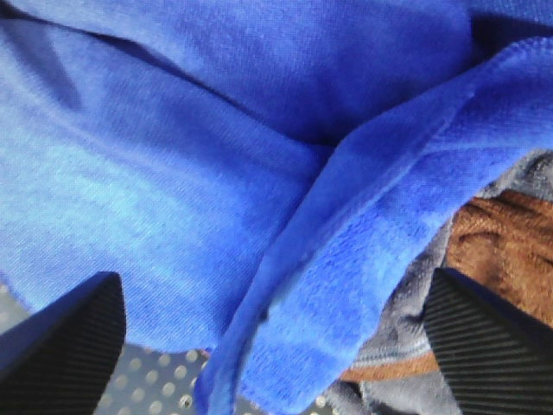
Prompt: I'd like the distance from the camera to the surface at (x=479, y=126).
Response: 12.4 centimeters.

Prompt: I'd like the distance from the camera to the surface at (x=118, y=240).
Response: 18.7 centimeters.

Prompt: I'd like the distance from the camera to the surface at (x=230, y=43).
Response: 13.4 centimeters.

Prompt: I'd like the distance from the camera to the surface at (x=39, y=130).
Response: 15.6 centimeters.

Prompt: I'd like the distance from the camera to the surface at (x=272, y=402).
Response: 18.4 centimeters.

